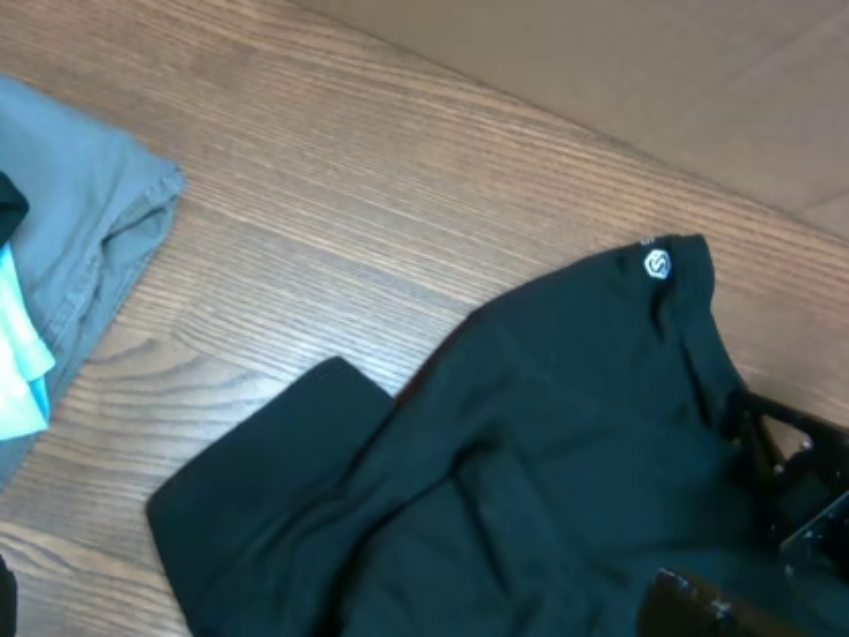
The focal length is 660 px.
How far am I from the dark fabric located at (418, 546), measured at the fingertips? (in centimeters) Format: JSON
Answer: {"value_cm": 30.6}
